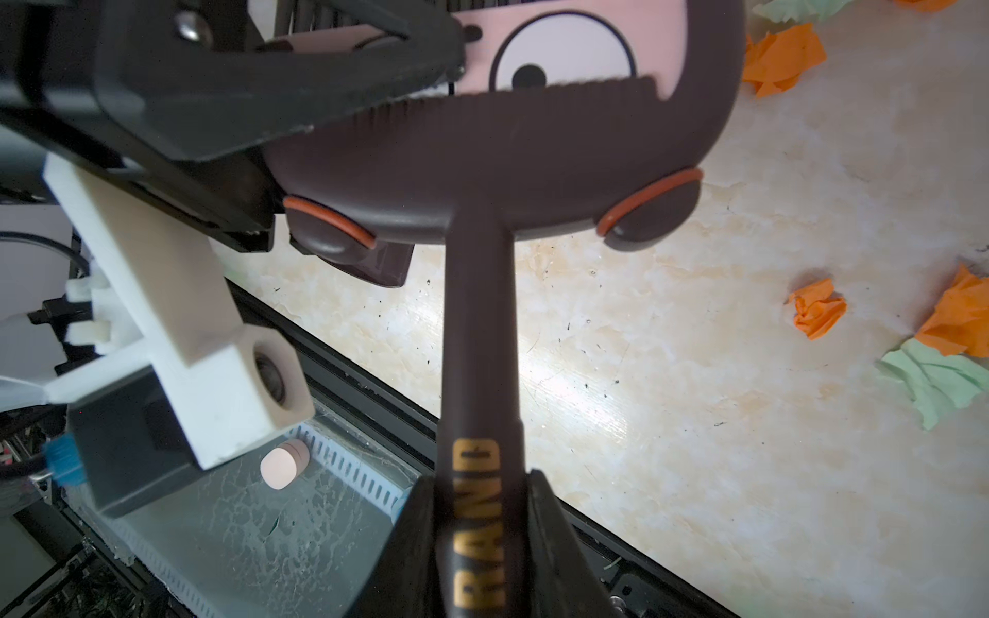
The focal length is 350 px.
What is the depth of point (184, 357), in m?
0.09
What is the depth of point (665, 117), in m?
0.09
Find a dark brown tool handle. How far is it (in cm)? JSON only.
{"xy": [482, 552], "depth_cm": 6.8}
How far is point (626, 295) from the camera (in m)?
0.29
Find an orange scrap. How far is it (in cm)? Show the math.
Location: (822, 310)
Opposite edges: (803, 287), (830, 328)
Size in pixels = √((830 − 803)² + (328 − 287)²) = 49 px
Real size ≈ 3.5 cm
Distance = focal length × real size / size in pixels = 350 × 3.5 / 49 = 25.0 cm
